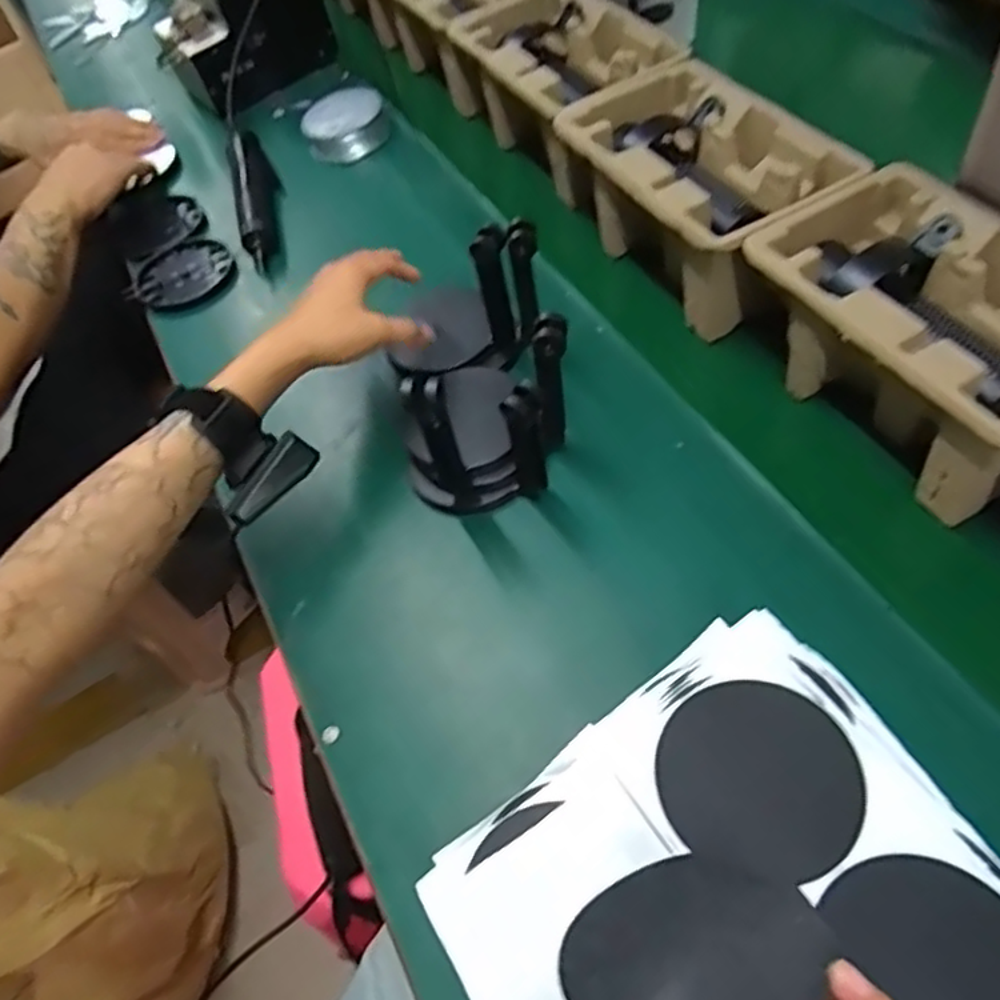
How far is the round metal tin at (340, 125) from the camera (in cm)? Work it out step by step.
Edge pixels: (300, 125), (390, 125)
Real size: about 10.2 cm
Size in the image = 390 - 300 = 90 px
Focal length: about 760 px
Distance from the camera = focal length * real size / size in the image = 760 * 10.2 / 90 = 86.1 cm
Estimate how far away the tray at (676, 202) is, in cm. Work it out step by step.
Edge pixels: (559, 113), (754, 282)
Real size: about 21.6 cm
Size in the image = sqrt((754 - 559)^2 + (282 - 113)^2) = 258 px
Distance from the camera = focal length * real size / size in the image = 760 * 21.6 / 258 = 63.6 cm
